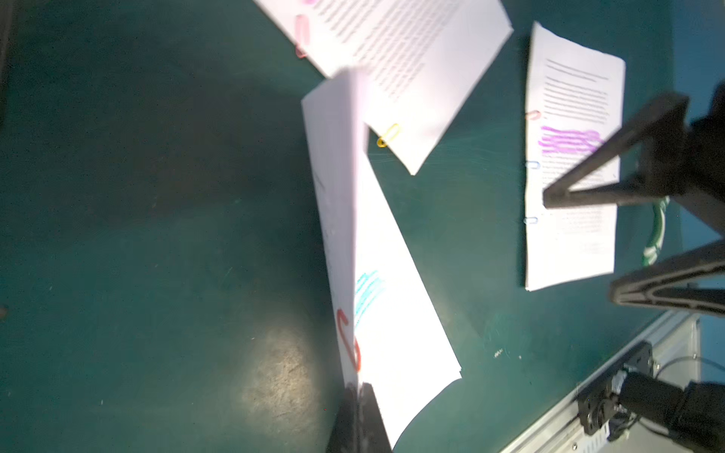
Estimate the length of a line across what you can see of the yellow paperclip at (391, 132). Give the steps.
Actual size ≈ 2.9 cm
Opposite edges: (378, 146), (399, 125)
Apparent size = √((399 − 378)² + (146 − 125)²) = 30 px
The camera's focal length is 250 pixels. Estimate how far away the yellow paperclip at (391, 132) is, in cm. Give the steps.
Distance = focal length × actual size / apparent size = 250 × 2.9 / 30 = 24.2 cm
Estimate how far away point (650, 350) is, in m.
0.45
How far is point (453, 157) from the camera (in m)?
0.27
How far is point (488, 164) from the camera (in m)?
0.29
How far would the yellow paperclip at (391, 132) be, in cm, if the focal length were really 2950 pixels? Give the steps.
Distance = focal length × actual size / apparent size = 2950 × 2.9 / 30 = 285.2 cm
